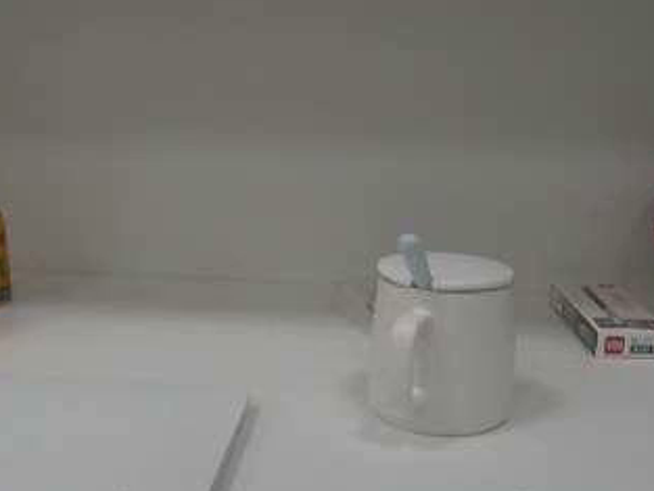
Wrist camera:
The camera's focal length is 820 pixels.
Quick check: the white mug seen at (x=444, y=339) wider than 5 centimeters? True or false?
True.
